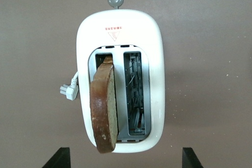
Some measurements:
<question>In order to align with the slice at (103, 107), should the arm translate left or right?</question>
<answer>Left</answer>
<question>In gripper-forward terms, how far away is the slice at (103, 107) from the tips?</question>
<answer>4.8 centimeters</answer>
